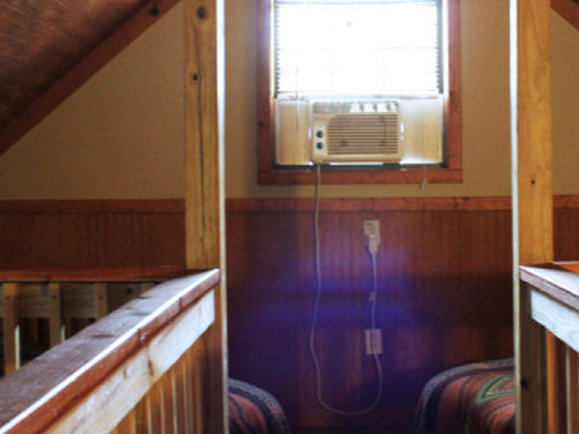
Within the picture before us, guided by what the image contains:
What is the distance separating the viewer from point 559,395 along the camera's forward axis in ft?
6.49

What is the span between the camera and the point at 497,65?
147 inches

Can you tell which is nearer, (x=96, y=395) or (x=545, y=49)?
(x=96, y=395)

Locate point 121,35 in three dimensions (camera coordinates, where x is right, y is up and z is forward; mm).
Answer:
(-869, 953, 3853)

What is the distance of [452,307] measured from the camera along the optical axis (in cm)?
380

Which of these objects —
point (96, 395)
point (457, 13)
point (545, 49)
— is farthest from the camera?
point (457, 13)

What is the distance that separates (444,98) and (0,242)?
246 cm

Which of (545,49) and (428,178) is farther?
(428,178)

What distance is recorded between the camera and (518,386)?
7.14 ft

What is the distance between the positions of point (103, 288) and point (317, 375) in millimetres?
1932

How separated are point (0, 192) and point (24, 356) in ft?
3.77

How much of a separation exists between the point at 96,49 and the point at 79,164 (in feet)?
2.00

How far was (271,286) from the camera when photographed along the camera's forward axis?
3882mm

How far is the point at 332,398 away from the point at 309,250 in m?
0.77

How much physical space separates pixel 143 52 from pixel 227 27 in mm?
459

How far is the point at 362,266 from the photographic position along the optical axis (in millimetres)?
3836

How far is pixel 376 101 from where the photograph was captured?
3.76 m

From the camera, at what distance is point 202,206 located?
2201 millimetres

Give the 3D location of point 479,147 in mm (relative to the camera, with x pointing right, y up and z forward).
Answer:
(996, 367, 3763)

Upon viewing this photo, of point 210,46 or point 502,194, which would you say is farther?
point 502,194

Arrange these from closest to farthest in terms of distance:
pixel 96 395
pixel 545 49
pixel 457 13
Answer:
pixel 96 395 → pixel 545 49 → pixel 457 13

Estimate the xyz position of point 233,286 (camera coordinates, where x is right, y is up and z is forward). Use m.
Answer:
(-0.28, -0.36, 3.91)

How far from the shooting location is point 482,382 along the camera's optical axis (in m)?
3.13
